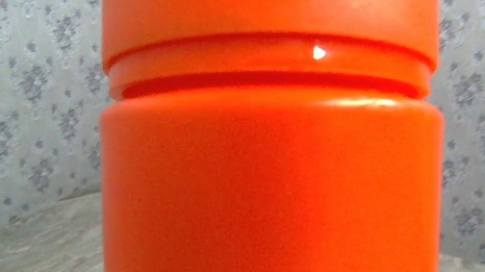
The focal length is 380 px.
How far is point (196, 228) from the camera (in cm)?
4.6
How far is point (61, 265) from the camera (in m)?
0.406
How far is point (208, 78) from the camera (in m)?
0.046
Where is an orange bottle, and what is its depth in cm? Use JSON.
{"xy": [271, 133], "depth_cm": 4.4}
